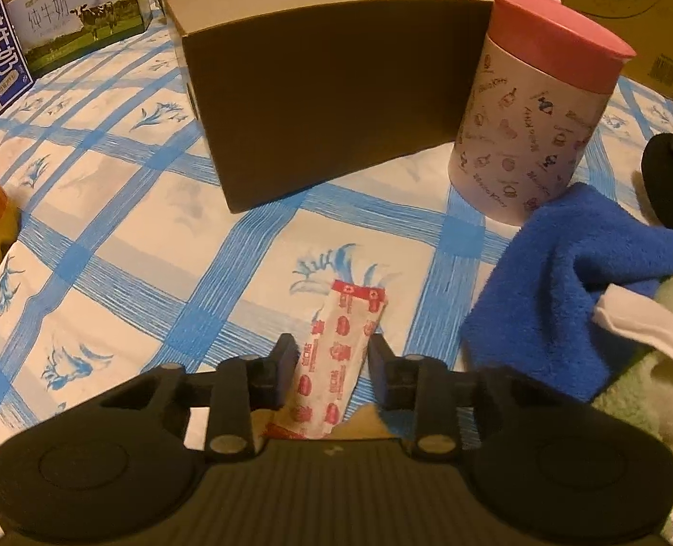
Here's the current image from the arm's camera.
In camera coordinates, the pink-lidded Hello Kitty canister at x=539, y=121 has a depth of 15.4 cm.
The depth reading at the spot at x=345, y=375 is 15.2 cm.
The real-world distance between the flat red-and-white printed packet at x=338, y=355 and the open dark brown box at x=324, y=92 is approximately 13.5 cm.
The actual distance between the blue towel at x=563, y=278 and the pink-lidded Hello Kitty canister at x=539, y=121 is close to 8.9 cm.
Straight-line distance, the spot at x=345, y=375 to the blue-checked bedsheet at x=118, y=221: 18.8 cm.
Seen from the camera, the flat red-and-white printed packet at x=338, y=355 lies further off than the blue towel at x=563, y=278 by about 3.4 cm.
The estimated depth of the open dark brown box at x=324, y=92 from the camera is 17.4 cm.
